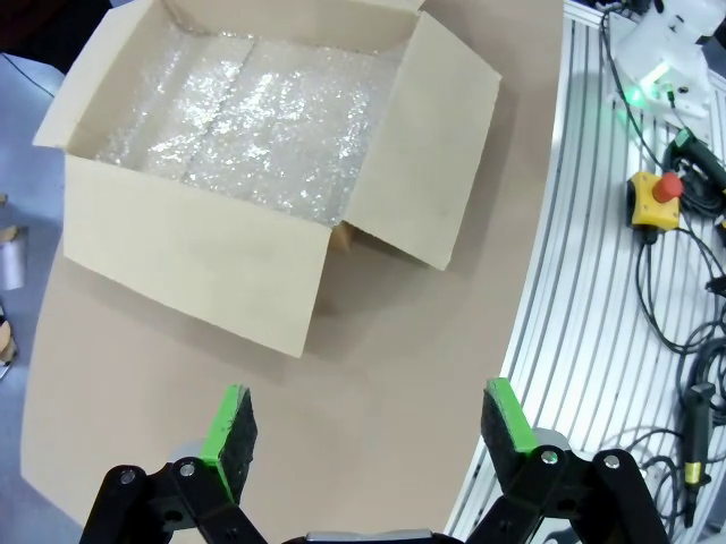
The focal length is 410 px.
From the look of it, point column 294, row 47 is 0.47 m from the camera.
Point column 479, row 292 has a depth from the camera of 0.41 m.
The estimated distance from point column 187, row 61 to point column 85, row 381 is 0.45 m.
